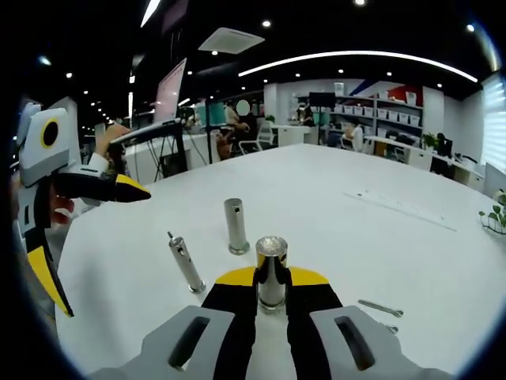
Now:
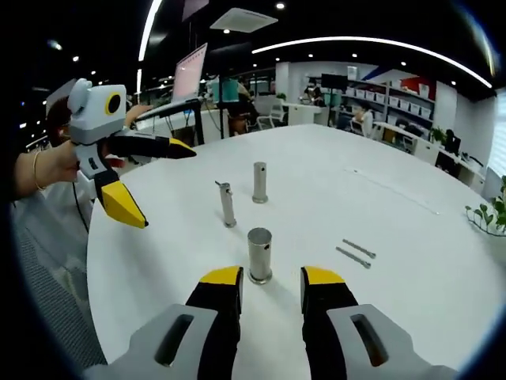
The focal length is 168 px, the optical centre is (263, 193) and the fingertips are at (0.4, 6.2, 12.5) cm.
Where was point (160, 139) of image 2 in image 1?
[105, 178]
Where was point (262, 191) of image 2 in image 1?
[241, 238]
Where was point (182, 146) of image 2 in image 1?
[130, 185]
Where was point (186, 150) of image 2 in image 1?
[136, 189]
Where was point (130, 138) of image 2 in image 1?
[75, 176]
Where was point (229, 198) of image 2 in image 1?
[187, 258]
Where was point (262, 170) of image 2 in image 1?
[236, 211]
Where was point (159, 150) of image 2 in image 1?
[106, 190]
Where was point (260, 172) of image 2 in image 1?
[234, 213]
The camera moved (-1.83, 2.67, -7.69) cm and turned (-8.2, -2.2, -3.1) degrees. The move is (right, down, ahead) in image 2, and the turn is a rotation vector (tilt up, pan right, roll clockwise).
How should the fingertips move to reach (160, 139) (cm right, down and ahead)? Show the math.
Match in image 1: (105, 178)
Lens distortion: too large to triangulate
Depth ≈ 19.3 cm
Right of the camera ≈ -14.4 cm
Down from the camera ≈ -7.5 cm
From the fingertips = (right, down, depth) − fingertips = (-14.4, -7.5, 19.3) − (0.4, 6.2, 12.5) = (-14.8, -13.7, 6.8) cm
If I closed now, would that point be between the fingertips? no
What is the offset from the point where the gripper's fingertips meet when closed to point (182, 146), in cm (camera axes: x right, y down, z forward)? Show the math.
Match in image 1: (130, 185)
Lens distortion: too large to triangulate
Depth ≈ 21.3 cm
Right of the camera ≈ -11.6 cm
Down from the camera ≈ -6.8 cm
From the fingertips = (right, down, depth) − fingertips = (-11.6, -6.8, 21.3) − (0.4, 6.2, 12.5) = (-12.0, -13.0, 8.8) cm
If I closed now, would that point be between the fingertips? no
